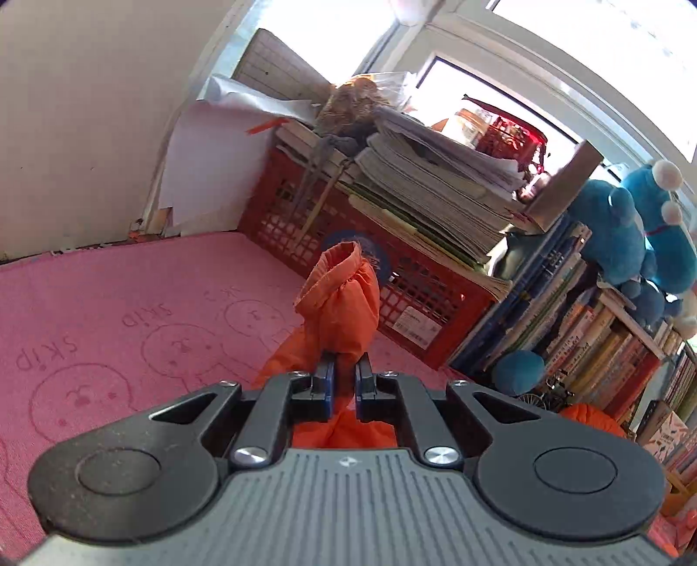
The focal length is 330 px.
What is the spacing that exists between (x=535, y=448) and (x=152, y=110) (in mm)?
340

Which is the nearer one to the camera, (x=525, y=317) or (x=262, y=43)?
(x=262, y=43)

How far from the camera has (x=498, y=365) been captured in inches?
16.30

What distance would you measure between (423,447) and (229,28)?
37.2cm

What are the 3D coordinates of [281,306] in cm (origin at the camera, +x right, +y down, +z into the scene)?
(-7.5, 2.7, 36.2)

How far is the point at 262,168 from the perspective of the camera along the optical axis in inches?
17.75

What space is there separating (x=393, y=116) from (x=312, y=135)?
4.38 inches

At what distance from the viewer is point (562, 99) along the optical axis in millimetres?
477

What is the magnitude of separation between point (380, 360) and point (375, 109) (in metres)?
0.316

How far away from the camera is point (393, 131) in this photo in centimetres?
39.1

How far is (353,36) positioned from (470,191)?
0.370 meters

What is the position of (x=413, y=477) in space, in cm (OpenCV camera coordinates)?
(1.2, 3.6, 5.2)

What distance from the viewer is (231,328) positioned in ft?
0.921

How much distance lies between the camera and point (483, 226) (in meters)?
0.340

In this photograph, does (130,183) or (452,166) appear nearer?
(130,183)

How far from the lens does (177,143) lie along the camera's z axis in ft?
0.931

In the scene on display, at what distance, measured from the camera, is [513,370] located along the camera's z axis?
395 mm

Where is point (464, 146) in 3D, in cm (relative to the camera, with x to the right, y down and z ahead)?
(13.4, -15.6, 33.7)

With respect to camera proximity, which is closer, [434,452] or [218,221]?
[434,452]

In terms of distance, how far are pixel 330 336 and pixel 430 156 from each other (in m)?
0.319

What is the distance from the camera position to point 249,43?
0.984 ft

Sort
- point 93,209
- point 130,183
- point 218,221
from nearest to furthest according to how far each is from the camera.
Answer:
point 93,209 → point 130,183 → point 218,221

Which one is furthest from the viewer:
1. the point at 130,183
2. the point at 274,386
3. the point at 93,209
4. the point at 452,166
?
the point at 452,166
